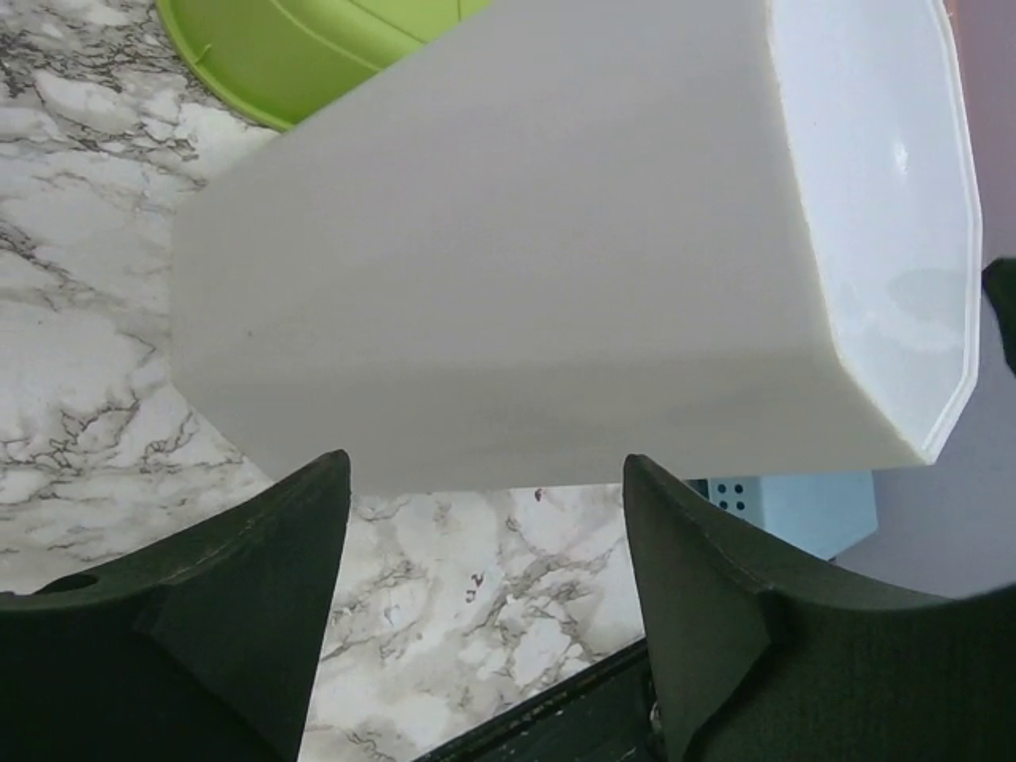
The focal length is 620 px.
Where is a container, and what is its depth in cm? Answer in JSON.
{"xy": [556, 240], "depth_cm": 14.7}
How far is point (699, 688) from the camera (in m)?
0.090
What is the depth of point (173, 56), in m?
0.317
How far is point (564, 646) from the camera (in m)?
0.465
